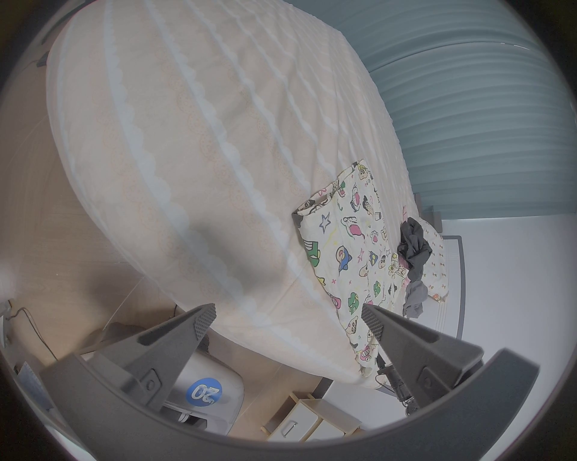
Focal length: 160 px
How far is the point at (354, 167) located from the point at (425, 164) (meters)? Round it. 1.49
How far is the point at (226, 294) located from the point at (341, 102) (meters)? Round it. 0.48
How far is the point at (343, 333) located from the point at (367, 294) (meters)? Round it. 0.11
For this image, determine the depth of the point at (425, 164). (Unit: meters) Round it. 1.12
How far is the point at (367, 294) from where the picture was taken (meters)? Round it. 0.33
Can you tell how far the point at (341, 102) is from the camera (meters)? Round it. 0.32
farther from camera: the point at (331, 266) than the point at (354, 167)? No.
what is distance of the point at (343, 333) to the camera
(Unit: meters) Round it. 0.28
